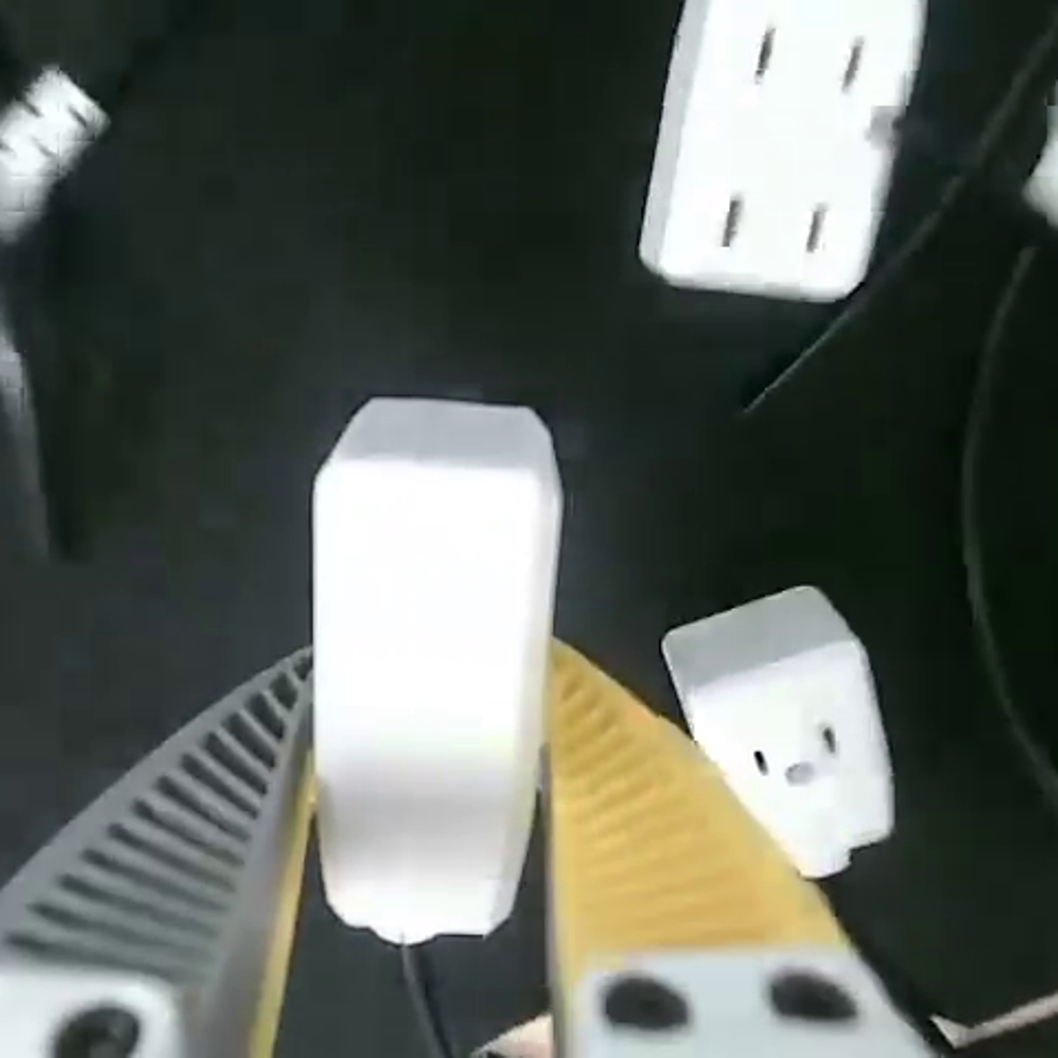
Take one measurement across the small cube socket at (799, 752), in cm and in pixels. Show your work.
Physical span ≈ 5.2 cm
Opposite edges: (747, 605), (841, 869)
Apparent span = √((841 - 747)² + (869 - 605)²) = 280 px
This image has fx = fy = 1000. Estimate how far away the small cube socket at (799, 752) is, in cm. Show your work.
Distance from the camera = focal length × physical span / apparent span = 1000 × 5.2 / 280 = 18.6 cm
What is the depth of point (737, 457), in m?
0.18
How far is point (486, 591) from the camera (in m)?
0.10
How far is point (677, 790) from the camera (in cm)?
9.9
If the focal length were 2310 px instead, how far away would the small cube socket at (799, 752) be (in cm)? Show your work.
Distance from the camera = focal length × physical span / apparent span = 2310 × 5.2 / 280 = 42.9 cm
